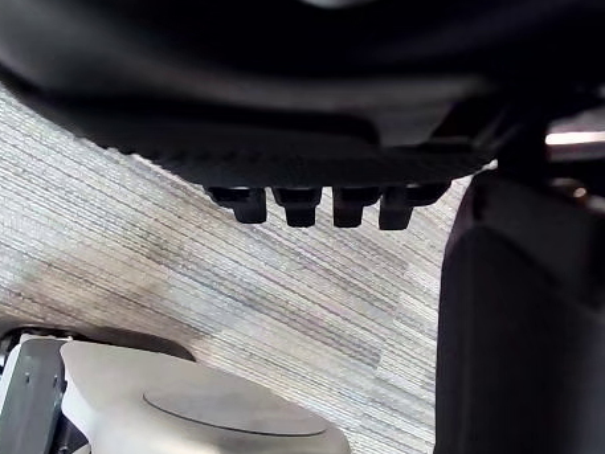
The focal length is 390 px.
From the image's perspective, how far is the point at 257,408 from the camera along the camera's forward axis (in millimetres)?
140

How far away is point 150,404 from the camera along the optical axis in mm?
128

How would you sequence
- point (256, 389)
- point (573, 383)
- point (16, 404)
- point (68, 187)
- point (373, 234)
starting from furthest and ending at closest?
point (373, 234) > point (68, 187) > point (16, 404) > point (256, 389) > point (573, 383)

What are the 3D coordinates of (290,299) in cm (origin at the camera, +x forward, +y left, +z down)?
(44.4, 1.4, 8.4)

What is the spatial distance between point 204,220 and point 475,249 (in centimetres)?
39.2

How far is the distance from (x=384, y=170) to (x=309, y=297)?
1.309ft

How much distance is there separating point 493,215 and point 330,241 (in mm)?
423

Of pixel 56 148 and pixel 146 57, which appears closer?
pixel 146 57

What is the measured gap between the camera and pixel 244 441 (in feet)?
0.37

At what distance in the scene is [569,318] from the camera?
4.0 cm

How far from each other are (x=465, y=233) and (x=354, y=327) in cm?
42.3

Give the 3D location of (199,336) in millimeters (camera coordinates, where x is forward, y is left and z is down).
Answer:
(401, 106, 114)

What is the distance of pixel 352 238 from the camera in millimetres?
490

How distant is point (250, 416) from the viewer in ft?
0.43

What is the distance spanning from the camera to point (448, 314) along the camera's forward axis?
0.199 feet

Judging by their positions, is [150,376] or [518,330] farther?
[150,376]

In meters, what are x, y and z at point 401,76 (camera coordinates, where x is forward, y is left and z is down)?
(0.046, -0.011, -0.017)

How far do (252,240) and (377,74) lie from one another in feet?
1.32

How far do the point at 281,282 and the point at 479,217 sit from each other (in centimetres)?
39.4

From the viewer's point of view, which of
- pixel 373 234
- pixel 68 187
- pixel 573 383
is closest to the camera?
pixel 573 383

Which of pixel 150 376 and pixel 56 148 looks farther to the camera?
pixel 56 148

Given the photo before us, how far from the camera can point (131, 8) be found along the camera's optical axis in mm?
43

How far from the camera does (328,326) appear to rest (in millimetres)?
454
